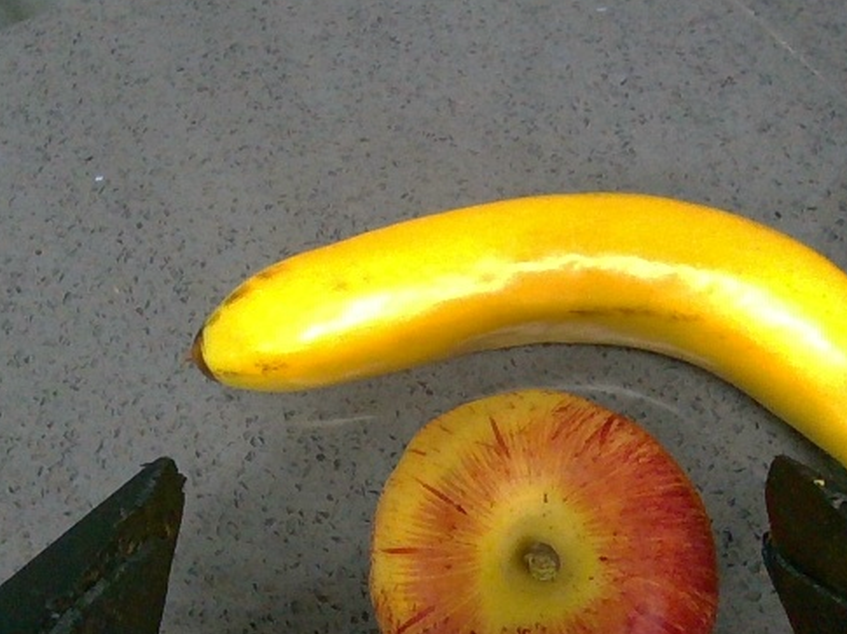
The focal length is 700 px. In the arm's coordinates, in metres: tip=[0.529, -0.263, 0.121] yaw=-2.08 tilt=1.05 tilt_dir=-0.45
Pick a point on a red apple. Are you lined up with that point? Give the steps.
Red apple: pixel (545, 559)
Where the gripper would land if it went straight down: (460, 518)
Gap right in the picture ≈ 0.014 m
Gap up in the picture ≈ -0.007 m
Picture right, in the arm's axes = (cos(yaw), sin(yaw)) = (cos(-2.08), sin(-2.08)) = (-0.487, -0.873)
Picture up, in the arm's axes = (-sin(yaw), cos(yaw)) = (0.873, -0.487)
Move = gap right * picture right + gap up * picture up = 0.014 * (-0.487, -0.873) + (-0.007) * (0.873, -0.487) = (-0.013, -0.009) m
New position = tip + move = (0.529, -0.263) + (-0.013, -0.009) = (0.516, -0.272) m
Length of the move = sqrt((-0.013)^2 + (-0.009)^2) = 0.016 m
Lined up (within 0.02 m)? 0.016 < 0.02, so yes
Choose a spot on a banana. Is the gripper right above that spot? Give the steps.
Banana: pixel (573, 287)
Where the gripper would land if it went straight down: (460, 518)
Gap right in the picture ≈ 0.030 m
Gap up in the picture ≈ 0.063 m
Picture right, in the arm's axes = (cos(yaw), sin(yaw)) = (cos(-2.08), sin(-2.08)) = (-0.487, -0.873)
Picture up, in the arm's axes = (-sin(yaw), cos(yaw)) = (0.873, -0.487)
Move = gap right * picture right + gap up * picture up = 0.030 * (-0.487, -0.873) + 0.063 * (0.873, -0.487) = (0.040, -0.057) m
New position = tip + move = (0.529, -0.263) + (0.040, -0.057) = (0.569, -0.320) m
Length of the move = sqrt(0.040^2 + (-0.057)^2) = 0.070 m
Lined up (within 0.02 m)? 0.070 >= 0.02, so no
